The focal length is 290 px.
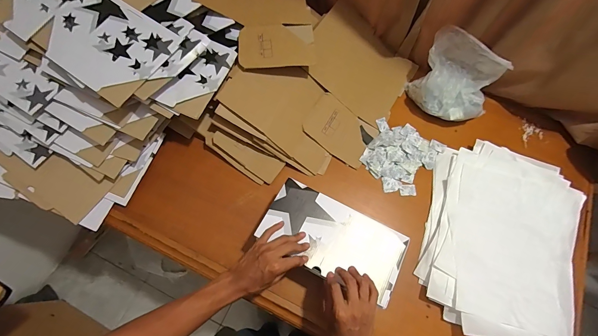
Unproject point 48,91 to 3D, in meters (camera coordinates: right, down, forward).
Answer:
(-0.582, -0.178, 0.672)

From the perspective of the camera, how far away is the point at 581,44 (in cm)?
63.1

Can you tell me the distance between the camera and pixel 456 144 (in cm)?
79.6

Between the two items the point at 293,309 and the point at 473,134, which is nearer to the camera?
the point at 293,309

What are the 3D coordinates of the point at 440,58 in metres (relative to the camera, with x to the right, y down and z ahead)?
(0.375, -0.292, 0.784)

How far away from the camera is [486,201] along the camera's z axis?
27.98 inches

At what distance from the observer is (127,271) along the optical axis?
1.37 metres

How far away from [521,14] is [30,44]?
1.10 m

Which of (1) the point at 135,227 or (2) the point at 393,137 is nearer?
(1) the point at 135,227

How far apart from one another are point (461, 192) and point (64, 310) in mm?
1595

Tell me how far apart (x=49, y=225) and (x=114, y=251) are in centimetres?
28.4

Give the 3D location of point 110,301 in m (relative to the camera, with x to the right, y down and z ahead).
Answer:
(-0.879, 0.620, 1.353)

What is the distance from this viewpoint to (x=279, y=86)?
0.75 meters

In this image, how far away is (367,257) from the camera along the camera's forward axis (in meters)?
0.58

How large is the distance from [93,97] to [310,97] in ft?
1.65

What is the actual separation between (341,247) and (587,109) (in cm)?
72.0

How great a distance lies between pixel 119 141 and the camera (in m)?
0.69

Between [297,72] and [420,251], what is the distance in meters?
0.54

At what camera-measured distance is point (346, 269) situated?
0.57m

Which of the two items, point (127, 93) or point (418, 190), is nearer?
point (127, 93)

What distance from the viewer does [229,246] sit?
685 mm

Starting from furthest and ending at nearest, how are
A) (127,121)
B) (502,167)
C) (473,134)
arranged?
1. (473,134)
2. (502,167)
3. (127,121)

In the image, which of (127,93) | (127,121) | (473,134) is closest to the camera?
(127,93)
